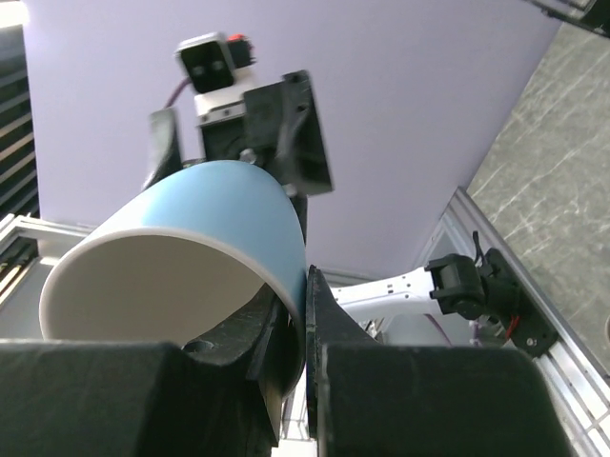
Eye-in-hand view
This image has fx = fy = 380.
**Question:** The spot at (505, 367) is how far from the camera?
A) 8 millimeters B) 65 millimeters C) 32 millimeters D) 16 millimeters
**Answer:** C

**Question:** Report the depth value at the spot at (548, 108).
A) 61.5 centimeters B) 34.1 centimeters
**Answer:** A

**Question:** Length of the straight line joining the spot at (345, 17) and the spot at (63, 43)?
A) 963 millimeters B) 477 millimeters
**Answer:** B

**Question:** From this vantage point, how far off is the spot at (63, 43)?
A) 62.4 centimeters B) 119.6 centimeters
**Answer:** A

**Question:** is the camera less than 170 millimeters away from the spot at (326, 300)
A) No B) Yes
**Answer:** B

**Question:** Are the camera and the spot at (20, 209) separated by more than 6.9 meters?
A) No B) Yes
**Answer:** A

